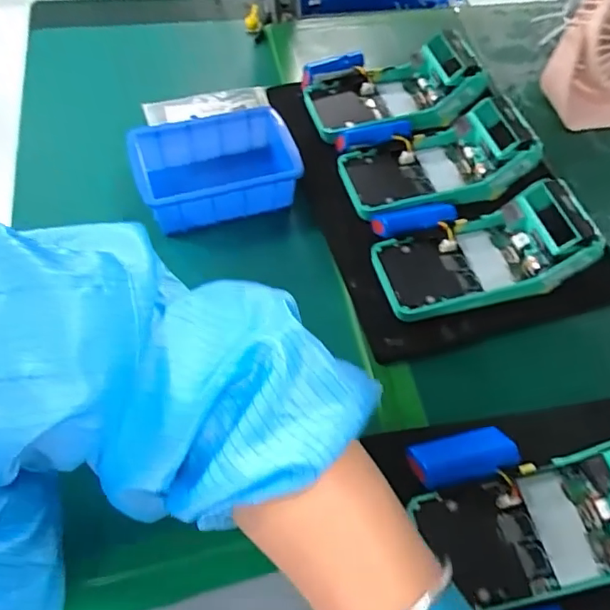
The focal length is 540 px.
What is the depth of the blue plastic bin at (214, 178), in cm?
50.4
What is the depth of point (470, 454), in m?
0.35
